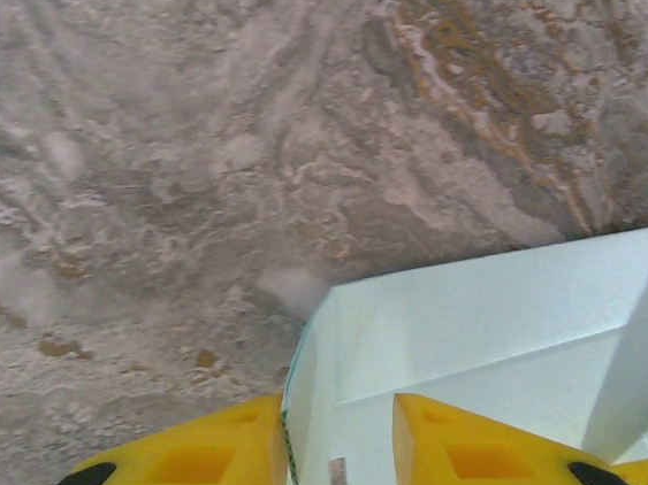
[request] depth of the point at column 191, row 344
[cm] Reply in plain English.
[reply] From the lens, the point at column 191, row 344 is about 11.7 centimeters away.
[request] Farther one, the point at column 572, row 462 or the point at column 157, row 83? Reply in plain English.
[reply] Of the point at column 572, row 462 and the point at column 157, row 83, the one farther from the camera is the point at column 157, row 83.
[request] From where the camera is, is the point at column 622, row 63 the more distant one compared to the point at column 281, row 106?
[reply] yes
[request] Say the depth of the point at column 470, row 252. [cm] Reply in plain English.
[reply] The distance from the camera to the point at column 470, row 252 is 14.3 centimeters.
